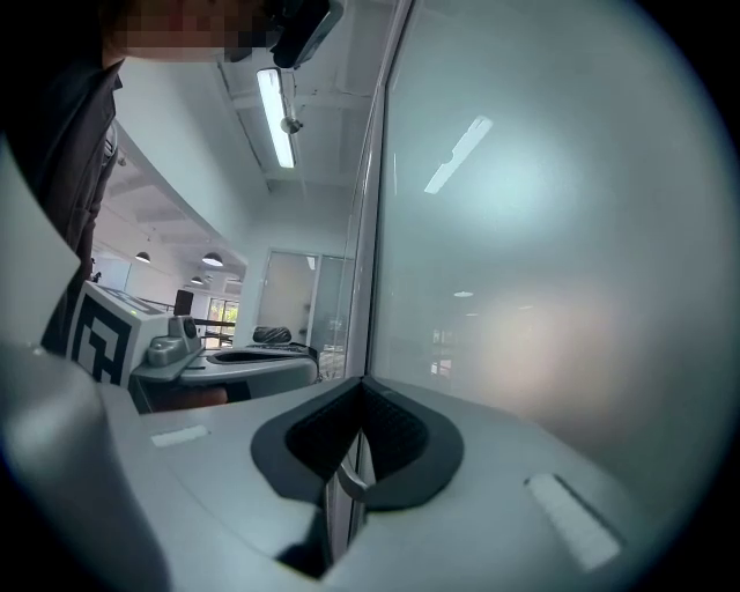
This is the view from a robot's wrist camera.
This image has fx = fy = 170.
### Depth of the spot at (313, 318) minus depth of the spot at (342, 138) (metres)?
about 0.94 m

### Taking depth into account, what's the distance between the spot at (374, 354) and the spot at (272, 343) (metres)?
about 1.58 m

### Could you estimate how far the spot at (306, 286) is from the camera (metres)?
about 3.06 m

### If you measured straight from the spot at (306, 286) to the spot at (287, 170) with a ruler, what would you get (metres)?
about 2.19 m

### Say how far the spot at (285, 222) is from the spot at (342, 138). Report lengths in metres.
about 1.89 m

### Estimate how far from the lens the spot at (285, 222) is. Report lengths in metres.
about 3.14 m

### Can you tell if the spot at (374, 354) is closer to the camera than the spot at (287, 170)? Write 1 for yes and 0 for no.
1

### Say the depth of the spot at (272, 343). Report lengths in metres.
about 1.54 m

